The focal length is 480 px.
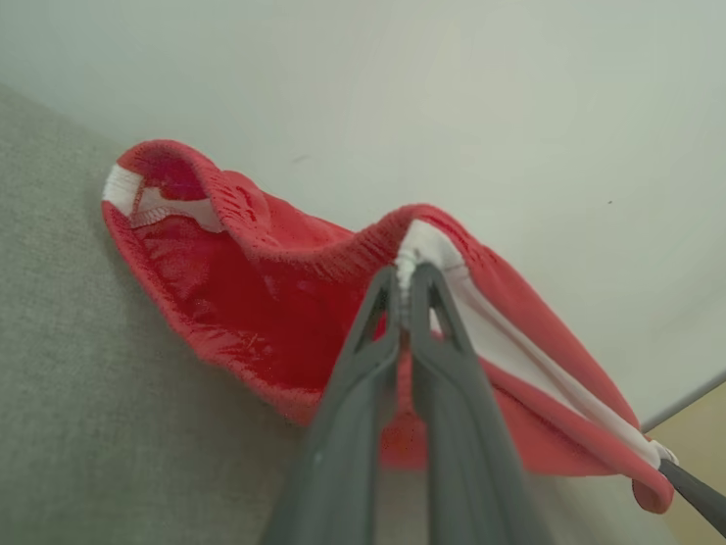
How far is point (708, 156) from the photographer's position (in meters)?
0.584

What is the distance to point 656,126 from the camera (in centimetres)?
56.4

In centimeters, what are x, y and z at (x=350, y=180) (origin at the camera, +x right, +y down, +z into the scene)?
(-1.2, -9.8, 50.8)

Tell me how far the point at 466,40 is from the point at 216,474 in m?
0.432

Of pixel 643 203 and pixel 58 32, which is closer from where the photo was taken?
pixel 58 32

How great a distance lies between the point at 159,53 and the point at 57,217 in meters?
0.245

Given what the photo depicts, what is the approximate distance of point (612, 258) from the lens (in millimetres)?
671

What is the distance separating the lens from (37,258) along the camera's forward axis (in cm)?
17.9

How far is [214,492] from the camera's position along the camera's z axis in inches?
6.40

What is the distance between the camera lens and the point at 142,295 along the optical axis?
8.06 inches

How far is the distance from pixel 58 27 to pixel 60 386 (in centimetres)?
33.1

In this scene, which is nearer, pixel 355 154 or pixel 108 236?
pixel 108 236

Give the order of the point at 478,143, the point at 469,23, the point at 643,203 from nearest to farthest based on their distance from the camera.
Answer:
the point at 469,23, the point at 478,143, the point at 643,203

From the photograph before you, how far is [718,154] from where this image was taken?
585 millimetres

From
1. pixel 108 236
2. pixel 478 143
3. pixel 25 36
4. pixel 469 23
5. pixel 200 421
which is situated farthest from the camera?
pixel 478 143

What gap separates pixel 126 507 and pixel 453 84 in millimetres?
448

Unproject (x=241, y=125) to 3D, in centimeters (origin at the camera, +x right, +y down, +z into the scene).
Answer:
(-11.0, -13.5, 44.2)

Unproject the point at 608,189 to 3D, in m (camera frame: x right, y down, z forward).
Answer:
(0.329, -0.111, 0.606)

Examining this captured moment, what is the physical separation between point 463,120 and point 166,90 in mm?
287

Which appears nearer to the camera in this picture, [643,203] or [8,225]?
[8,225]

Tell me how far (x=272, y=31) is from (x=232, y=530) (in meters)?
0.377

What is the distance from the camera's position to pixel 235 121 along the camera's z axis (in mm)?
439

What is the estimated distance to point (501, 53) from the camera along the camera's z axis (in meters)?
0.462
